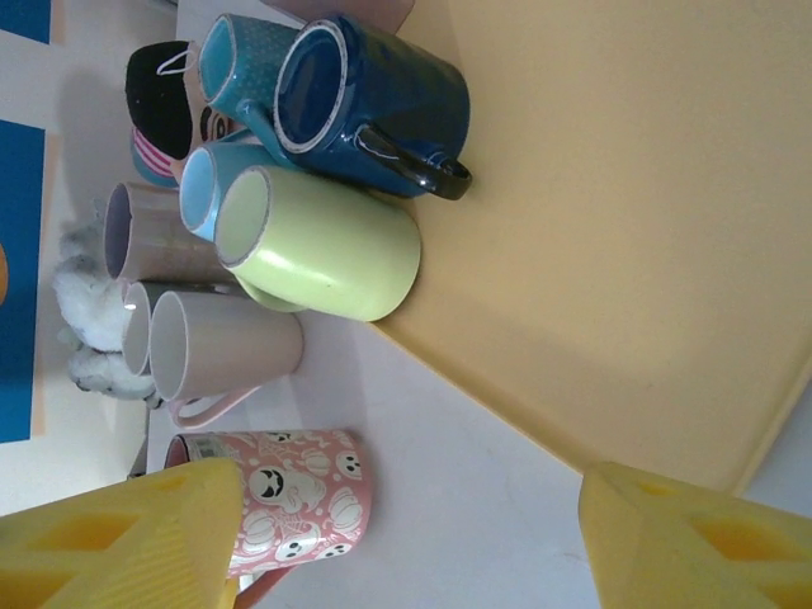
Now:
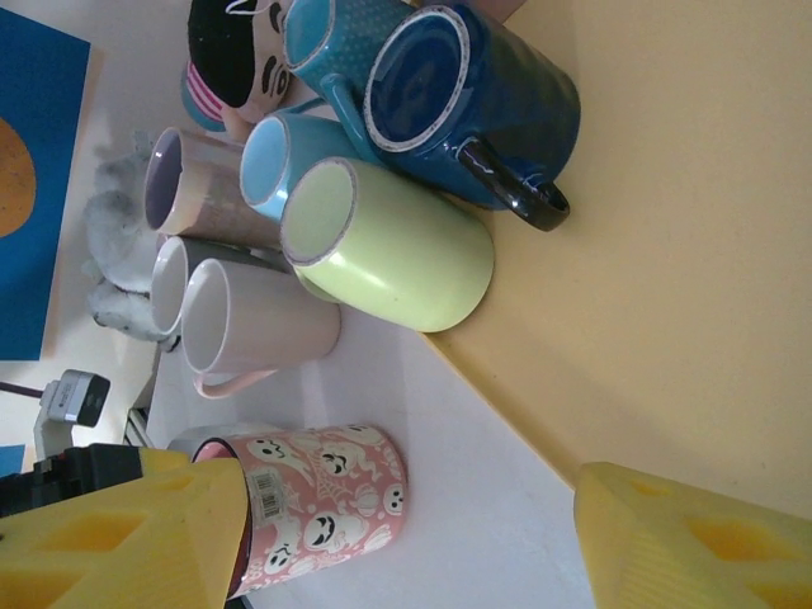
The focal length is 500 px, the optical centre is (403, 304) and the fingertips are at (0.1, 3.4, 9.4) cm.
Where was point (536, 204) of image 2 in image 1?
[440, 177]
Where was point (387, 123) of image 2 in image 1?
[294, 130]
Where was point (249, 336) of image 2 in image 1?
[212, 358]
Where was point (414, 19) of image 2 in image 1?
[301, 37]
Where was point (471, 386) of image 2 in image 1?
[417, 360]
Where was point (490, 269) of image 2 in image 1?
[418, 250]
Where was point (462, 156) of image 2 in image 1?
[359, 143]
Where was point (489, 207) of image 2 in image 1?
[407, 195]
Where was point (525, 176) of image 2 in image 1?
[428, 156]
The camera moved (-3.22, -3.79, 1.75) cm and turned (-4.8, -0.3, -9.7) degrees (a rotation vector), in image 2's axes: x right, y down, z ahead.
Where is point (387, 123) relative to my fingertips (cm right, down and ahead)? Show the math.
In image 1: (294, 130)
Lens distortion: small
Corrected for the turn = (294, 130) rotated by (4.8, 0.3, 9.7) degrees = (328, 65)
Parallax in x = 328 − 387 = -59 px
Pixels from centre = 328 − 403 = -75 px
Depth = (focal length × move right − pixels from centre × move ahead) / parallax = (500 × (-3.22) − (-75) × 1.75) / (-59) = (-1610 − (-131.25)) / (-59) = -1478.75 / (-59) = 25.1 cm
Right of the camera = (x − centre x) × depth / focal length = (387 − 403) × 25.1 / 500 = -0.8 cm
Down from the camera = (y − centre y) × depth / focal length = (123 − 304) × 25.1 / 500 = -9.1 cm
From the fingertips = (right, down, depth) − fingertips = (-0.8, -9.1, 25.1) − (0.1, 3.4, 9.4) = (-0.9, -12.5, 15.7) cm
Is that point where the fingertips would close? no
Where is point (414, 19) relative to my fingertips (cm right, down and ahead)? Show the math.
In image 1: (301, 37)
Lens distortion: small
Corrected for the turn = (301, 37) rotated by (4.8, 0.3, 9.7) degrees = (351, -33)
Parallax in x = 351 − 414 = -63 px
Pixels from centre = 351 − 403 = -52 px
Depth = (focal length × move right − pixels from centre × move ahead) / parallax = (500 × (-3.22) − (-52) × 1.75) / (-63) = (-1610 − (-91)) / (-63) = -1519 / (-63) = 24.1 cm
Right of the camera ≈ 0.5 cm
Down from the camera ≈ -13.9 cm
From the fingertips = (right, down, depth) − fingertips = (0.5, -13.9, 24.1) − (0.1, 3.4, 9.4) = (0.4, -17.3, 14.7) cm
Is that point where the fingertips would close? no
